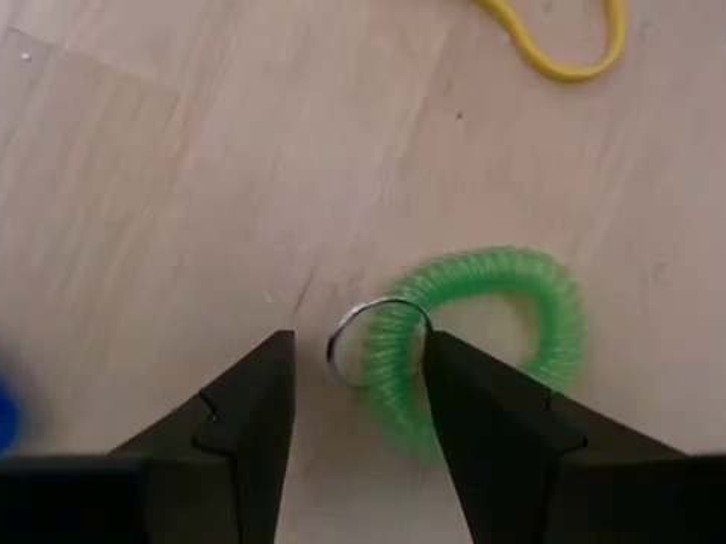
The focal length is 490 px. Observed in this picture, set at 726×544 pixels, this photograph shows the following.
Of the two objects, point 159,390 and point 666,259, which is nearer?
point 159,390

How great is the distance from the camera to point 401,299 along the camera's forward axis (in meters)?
0.113

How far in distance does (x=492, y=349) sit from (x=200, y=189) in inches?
3.02

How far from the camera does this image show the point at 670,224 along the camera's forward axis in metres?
0.131

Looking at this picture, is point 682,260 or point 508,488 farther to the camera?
point 682,260

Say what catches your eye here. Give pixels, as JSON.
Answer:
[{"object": "small metal ring", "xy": [359, 336]}]

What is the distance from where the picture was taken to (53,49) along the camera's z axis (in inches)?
3.98

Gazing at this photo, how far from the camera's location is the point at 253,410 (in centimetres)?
6.7

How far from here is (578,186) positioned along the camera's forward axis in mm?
126

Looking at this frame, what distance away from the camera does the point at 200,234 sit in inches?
4.16

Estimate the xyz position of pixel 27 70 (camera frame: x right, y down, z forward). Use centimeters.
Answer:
(-7.3, -4.4, 10.0)

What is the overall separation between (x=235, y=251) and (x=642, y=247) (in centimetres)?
10.0

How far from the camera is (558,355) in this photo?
11.6cm

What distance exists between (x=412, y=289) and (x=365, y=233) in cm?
1.7

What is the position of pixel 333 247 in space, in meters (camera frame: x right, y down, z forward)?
(-0.007, -0.006, 0.112)

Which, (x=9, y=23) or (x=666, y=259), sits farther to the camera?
(x=666, y=259)

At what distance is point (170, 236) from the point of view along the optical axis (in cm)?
10.4
